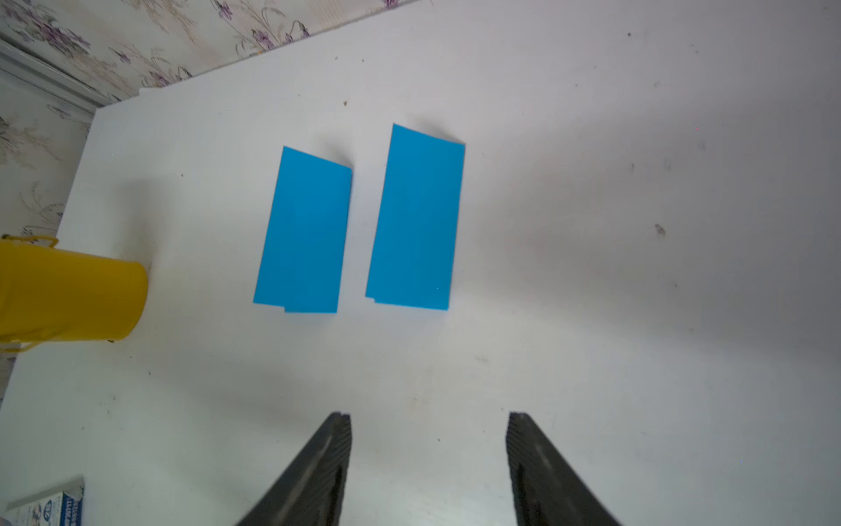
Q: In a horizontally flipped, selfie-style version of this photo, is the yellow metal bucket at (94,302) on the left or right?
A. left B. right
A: B.
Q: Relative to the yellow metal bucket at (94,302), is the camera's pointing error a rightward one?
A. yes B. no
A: A.
